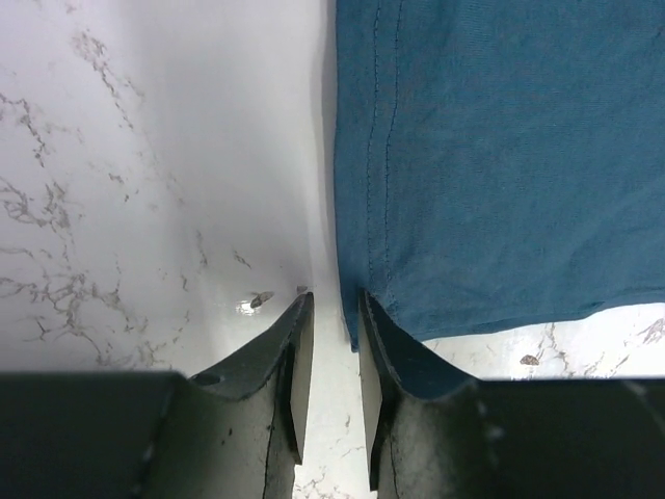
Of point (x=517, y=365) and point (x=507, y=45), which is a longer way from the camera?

point (x=517, y=365)

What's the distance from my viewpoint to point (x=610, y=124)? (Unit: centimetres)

14.2

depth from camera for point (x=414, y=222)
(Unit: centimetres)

14.4

